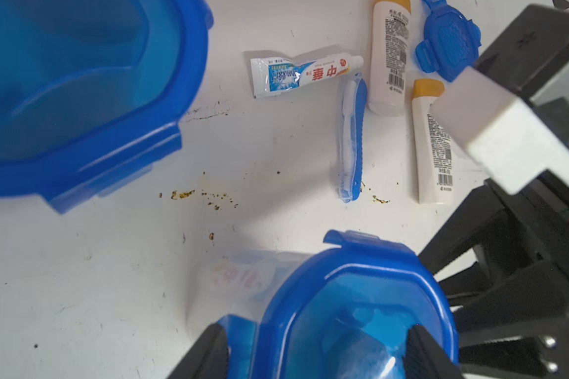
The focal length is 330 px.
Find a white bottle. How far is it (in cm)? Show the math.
Location: (393, 2)
Edges: (371, 50), (408, 52)
Apparent span = sqrt((408 - 371)**2 + (52 - 50)**2) = 37 px
True span ~ 3.6 cm
Distance from the camera = focal length * true span / apparent span = 330 * 3.6 / 37 = 32.1 cm
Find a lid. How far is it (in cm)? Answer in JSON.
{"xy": [4, 12], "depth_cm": 8.0}
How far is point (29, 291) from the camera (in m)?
0.178
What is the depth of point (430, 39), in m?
0.365
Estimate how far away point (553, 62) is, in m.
0.089
